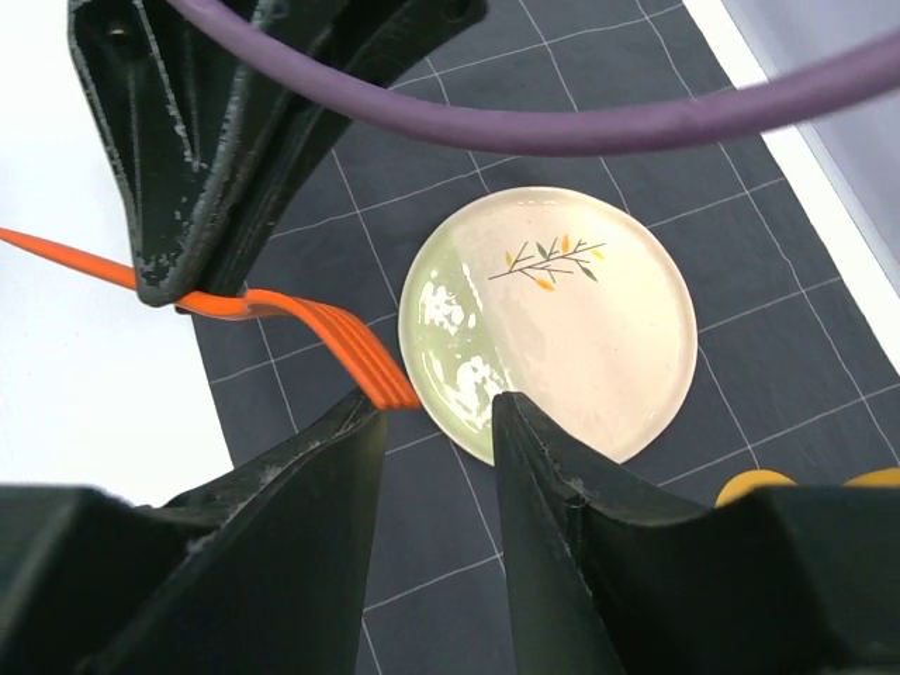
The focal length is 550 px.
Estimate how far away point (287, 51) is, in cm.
10.0
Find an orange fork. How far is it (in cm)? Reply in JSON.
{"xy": [355, 345], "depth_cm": 12.5}
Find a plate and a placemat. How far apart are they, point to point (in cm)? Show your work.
Plate: at (542, 294), depth: about 39.8 cm
Placemat: at (795, 393), depth: about 39.5 cm
Difference across the image: about 19.6 cm
Depth difference = 39.8 - 39.5 = 0.3 cm
Straight-line distance = sqrt(difference across the image^2 + depth difference^2) = sqrt(19.6^2 + 0.3^2) = 19.6 cm
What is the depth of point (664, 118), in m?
0.079
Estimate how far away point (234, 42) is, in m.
0.104
